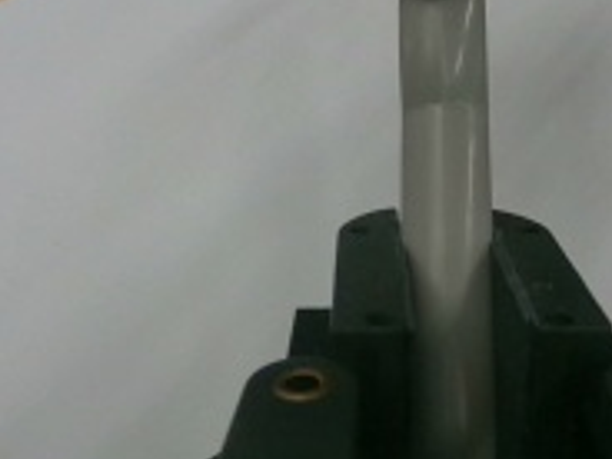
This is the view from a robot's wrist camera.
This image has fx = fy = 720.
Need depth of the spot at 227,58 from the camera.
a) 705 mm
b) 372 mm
b
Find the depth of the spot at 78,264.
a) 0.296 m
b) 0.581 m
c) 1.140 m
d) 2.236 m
a
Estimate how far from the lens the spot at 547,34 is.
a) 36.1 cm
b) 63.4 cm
a
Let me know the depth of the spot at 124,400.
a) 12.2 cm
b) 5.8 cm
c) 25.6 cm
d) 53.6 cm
c
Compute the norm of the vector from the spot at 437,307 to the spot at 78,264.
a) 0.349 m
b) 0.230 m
b
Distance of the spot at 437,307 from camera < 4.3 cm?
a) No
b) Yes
a
